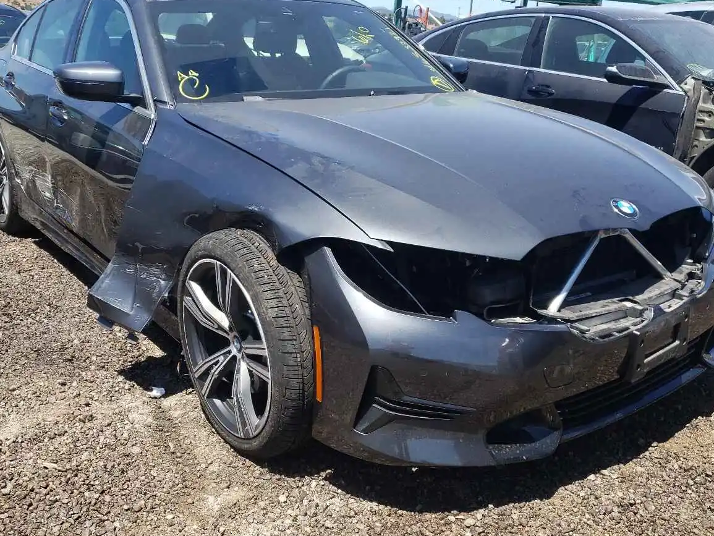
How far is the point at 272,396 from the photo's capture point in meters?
2.25

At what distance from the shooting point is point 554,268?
86.7 inches

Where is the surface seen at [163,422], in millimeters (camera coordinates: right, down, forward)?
(-737, 587, 2728)

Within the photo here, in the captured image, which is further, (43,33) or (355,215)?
(43,33)

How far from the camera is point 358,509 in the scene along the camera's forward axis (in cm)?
230

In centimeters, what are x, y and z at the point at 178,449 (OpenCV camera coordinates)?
(-64, 65, 257)

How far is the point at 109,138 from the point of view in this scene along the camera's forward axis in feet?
9.78

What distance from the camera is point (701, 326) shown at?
2.49 meters

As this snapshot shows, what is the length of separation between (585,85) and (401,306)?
12.1 ft

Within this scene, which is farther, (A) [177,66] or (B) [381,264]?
(A) [177,66]

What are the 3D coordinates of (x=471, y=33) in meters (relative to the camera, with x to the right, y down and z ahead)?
(1.00, -2.05, 6.13)

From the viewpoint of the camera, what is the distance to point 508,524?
224 centimetres

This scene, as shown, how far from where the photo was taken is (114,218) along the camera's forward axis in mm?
2990

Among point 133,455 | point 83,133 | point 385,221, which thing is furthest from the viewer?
point 83,133

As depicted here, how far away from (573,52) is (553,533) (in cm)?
408

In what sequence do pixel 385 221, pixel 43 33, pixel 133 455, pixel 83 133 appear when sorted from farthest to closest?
pixel 43 33 → pixel 83 133 → pixel 133 455 → pixel 385 221

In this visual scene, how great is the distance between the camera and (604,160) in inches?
103

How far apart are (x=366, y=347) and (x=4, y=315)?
2.39 m

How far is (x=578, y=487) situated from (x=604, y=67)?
3611mm

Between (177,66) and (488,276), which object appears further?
(177,66)

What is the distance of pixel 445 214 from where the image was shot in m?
2.10

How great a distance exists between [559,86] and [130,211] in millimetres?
3613

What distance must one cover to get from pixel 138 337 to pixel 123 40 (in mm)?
1381
